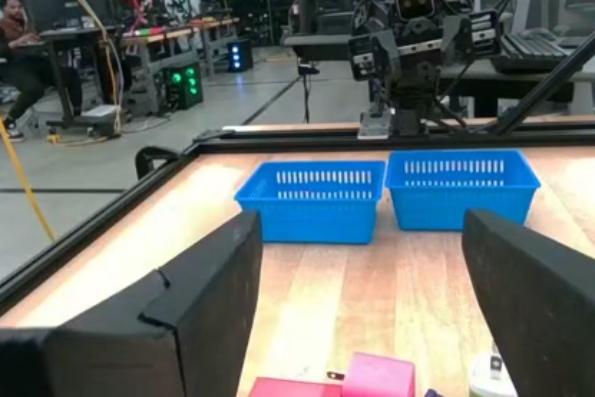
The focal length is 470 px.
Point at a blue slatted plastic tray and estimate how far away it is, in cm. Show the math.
Position in the image: (300, 205)
Opposite edges: (240, 202), (376, 202)
Span in the image = 376 - 240 = 136 px
True span: about 13.9 cm
Distance from the camera = focal length * true span / span in the image = 470 * 13.9 / 136 = 48.0 cm
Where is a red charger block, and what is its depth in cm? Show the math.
Position in the image: (379, 376)
Opposite edges: (346, 374), (413, 374)
Span in the image = 413 - 346 = 67 px
True span: about 4.2 cm
Distance from the camera = focal length * true span / span in the image = 470 * 4.2 / 67 = 29.5 cm
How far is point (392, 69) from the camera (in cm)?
53.0
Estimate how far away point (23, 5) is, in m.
3.824
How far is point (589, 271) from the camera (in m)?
0.072
